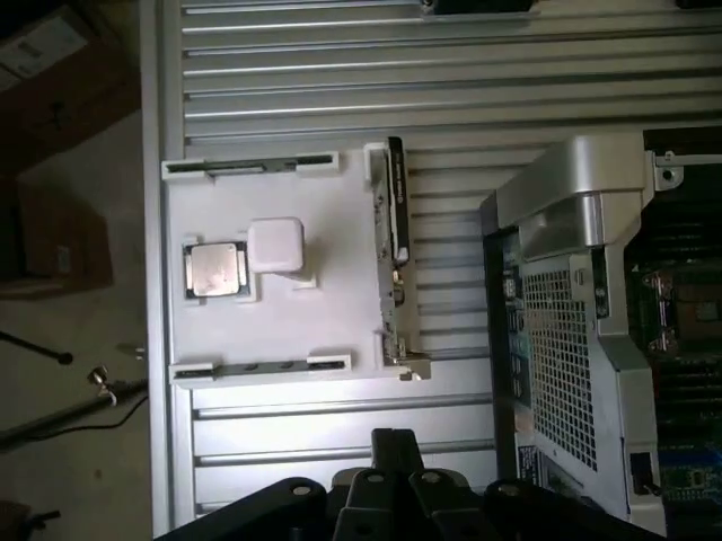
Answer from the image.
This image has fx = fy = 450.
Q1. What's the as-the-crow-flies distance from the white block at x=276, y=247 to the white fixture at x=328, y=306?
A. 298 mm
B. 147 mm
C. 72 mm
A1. B

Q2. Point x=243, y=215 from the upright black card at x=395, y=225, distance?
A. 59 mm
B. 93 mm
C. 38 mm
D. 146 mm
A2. D

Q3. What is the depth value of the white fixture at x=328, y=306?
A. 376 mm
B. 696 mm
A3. A

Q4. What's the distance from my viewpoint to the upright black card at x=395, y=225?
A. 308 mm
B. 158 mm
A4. A

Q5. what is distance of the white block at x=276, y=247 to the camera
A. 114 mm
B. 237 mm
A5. B

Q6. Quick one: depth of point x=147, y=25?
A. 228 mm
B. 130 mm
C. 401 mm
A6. C

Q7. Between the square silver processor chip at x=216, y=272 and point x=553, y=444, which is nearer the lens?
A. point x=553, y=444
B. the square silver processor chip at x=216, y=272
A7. A

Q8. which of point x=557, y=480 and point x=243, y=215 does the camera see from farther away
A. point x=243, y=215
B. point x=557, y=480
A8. A

